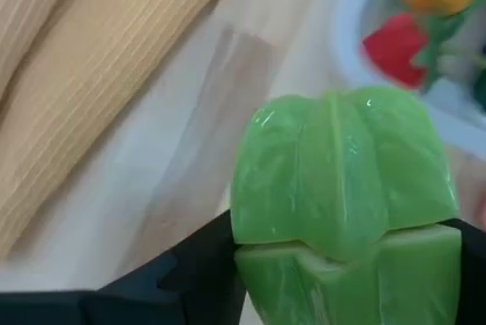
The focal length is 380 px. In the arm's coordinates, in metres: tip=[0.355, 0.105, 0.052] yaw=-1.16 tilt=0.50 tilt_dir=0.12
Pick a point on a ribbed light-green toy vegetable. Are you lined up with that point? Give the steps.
Ribbed light-green toy vegetable: at (345, 213)
Where the gripper would land: (327, 218)
Offset right in the picture ≈ -0.006 m, after correcting for the viewing angle (in raw pixels, the point is right of the landing spot)
Offset up in the picture ≈ 0.002 m
Picture right, in the arm's axes = (cos(yaw), sin(yaw)) = (cos(-1.16), sin(-1.16)) = (0.399, -0.917)
Picture up, in the arm's axes = (-sin(yaw), cos(yaw)) = (0.917, 0.399)
Move = offset right * picture right + offset up * picture up = -0.006 * (0.399, -0.917) + 0.002 * (0.917, 0.399) = (-0.001, 0.006) m
New position = tip + move = (0.355, 0.105) + (-0.001, 0.006) = (0.354, 0.111) m
Distance to move = sqrt((-0.001)^2 + 0.006^2) = 0.006 m
Lined up (within 0.02 m)? 0.006 < 0.02, so yes
